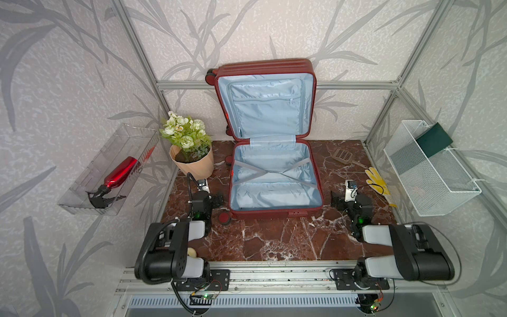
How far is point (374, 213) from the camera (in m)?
0.932
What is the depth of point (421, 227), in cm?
49.0
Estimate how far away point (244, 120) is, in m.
0.985
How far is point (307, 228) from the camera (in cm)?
88.6
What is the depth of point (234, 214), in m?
0.853
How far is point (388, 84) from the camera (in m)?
0.955
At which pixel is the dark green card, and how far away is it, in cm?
(432, 141), 74.4 cm
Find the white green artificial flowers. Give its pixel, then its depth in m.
(198, 143), 0.966 m
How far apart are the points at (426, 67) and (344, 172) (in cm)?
58.5
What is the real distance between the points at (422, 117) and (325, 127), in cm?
47.3
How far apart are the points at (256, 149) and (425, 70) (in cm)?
84.8
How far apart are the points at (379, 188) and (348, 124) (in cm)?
41.0
